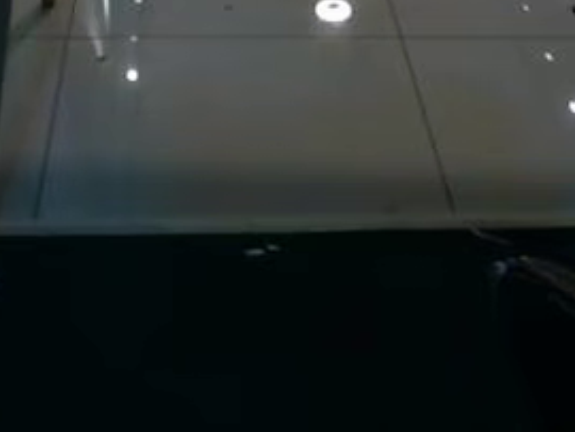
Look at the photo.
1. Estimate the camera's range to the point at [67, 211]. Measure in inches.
around 45.9 in
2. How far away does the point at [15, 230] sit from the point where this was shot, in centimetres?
around 113.4 cm
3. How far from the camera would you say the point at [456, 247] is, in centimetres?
around 115.9 cm
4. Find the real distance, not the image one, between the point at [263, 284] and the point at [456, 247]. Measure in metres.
around 0.257 m
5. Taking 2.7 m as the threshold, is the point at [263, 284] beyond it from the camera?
nope
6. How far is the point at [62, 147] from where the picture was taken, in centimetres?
around 125.4 cm
